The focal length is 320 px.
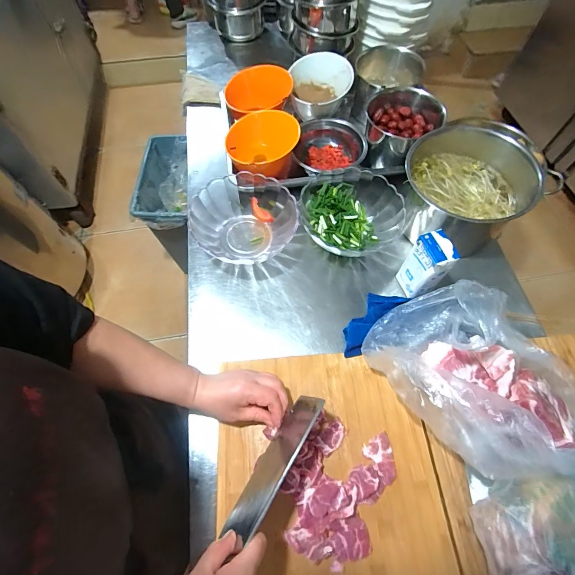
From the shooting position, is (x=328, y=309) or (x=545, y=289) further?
(x=545, y=289)

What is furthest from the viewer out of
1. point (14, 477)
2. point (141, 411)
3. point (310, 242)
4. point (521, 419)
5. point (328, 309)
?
point (310, 242)

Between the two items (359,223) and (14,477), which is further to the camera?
(359,223)

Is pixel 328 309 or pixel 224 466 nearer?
pixel 224 466

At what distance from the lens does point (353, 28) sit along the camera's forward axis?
77.3cm

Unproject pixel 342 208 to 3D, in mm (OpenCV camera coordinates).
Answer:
(110, -159, 645)

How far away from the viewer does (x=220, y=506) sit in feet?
1.37

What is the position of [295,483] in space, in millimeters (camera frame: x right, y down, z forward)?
(10, 255, 414)

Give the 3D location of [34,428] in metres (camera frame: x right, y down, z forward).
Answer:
(-0.165, 0.092, 0.208)

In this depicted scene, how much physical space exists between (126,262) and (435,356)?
1.54 meters

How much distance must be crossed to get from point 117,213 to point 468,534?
6.190 feet

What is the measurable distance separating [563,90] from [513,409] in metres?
2.35

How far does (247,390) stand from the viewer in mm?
418

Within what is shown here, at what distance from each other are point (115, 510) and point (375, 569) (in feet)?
1.04

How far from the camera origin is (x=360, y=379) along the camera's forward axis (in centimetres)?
49.2

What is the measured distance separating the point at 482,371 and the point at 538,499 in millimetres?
153

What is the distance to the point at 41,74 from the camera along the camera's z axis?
147.5 cm

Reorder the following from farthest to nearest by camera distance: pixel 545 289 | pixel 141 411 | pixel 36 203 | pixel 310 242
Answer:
pixel 545 289 → pixel 36 203 → pixel 310 242 → pixel 141 411

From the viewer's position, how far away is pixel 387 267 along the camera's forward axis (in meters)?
0.62

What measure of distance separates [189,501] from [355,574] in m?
0.23

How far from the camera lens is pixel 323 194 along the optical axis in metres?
0.64

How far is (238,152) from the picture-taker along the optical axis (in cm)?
70.4

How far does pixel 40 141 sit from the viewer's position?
144.6cm
